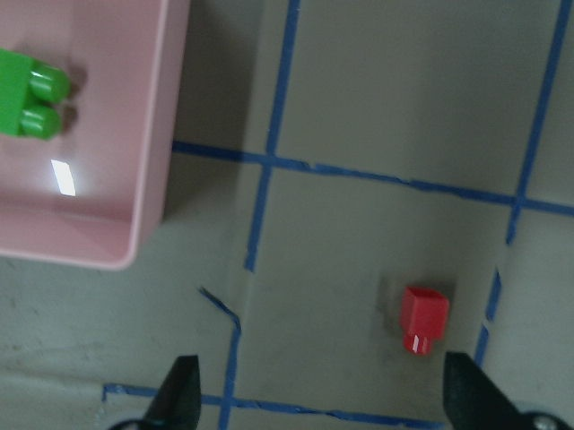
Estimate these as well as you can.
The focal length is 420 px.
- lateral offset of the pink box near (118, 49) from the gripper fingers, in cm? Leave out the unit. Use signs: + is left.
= +15.5
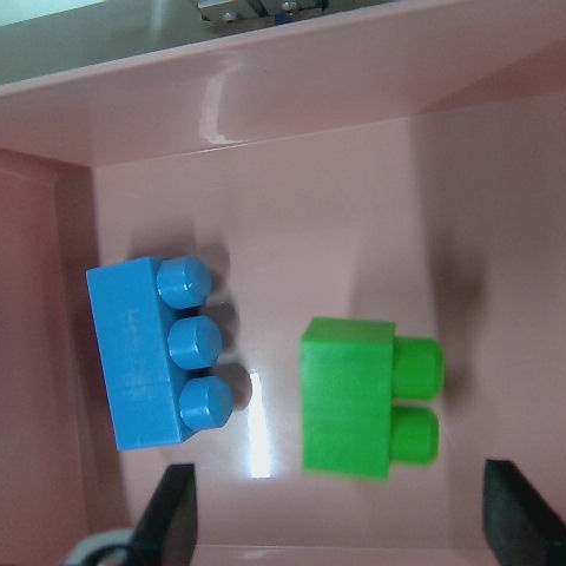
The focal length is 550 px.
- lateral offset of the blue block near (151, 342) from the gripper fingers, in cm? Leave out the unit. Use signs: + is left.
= +8.6
